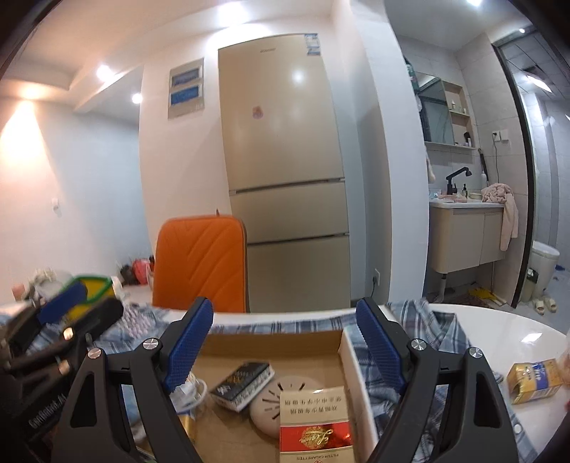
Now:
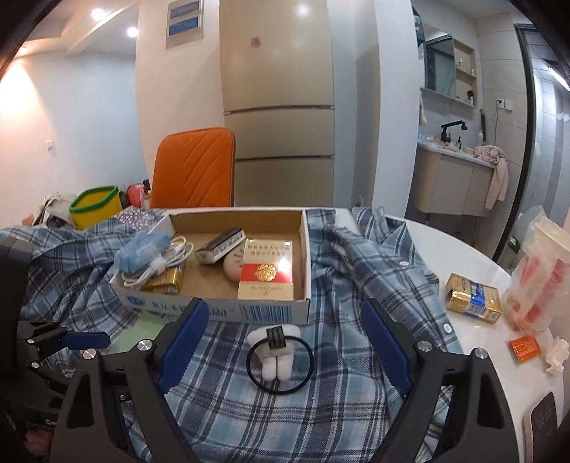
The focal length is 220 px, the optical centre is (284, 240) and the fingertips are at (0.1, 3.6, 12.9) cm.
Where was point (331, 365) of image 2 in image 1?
out of view
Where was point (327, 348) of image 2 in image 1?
out of view
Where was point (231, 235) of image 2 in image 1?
[256, 375]
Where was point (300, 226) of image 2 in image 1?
[339, 347]
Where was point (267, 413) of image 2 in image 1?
out of view
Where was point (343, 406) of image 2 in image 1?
out of view
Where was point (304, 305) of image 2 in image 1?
out of view
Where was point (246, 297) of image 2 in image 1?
out of view
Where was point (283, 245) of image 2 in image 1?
[332, 396]
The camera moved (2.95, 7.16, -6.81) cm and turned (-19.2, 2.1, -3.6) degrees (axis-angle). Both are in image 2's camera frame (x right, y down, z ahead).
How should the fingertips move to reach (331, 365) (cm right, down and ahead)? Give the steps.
In image 1: out of view, so can't triangulate
Depth by eye ≈ 16.2 cm
Right of the camera ≈ 4.0 cm
Down from the camera ≈ 10.7 cm
From the fingertips = (right, down, depth) - fingertips = (4.0, 10.7, 16.2) - (0.1, 3.6, 12.9) = (3.9, 7.1, 3.3) cm
Between the fingers? no
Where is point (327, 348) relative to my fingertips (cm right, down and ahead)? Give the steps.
In image 1: out of view, so can't triangulate
Depth by eye ≈ 17.9 cm
Right of the camera ≈ 3.9 cm
Down from the camera ≈ 9.8 cm
From the fingertips = (right, down, depth) - fingertips = (3.9, 9.8, 17.9) - (0.1, 3.6, 12.9) = (3.8, 6.2, 5.0) cm
Between the fingers? no
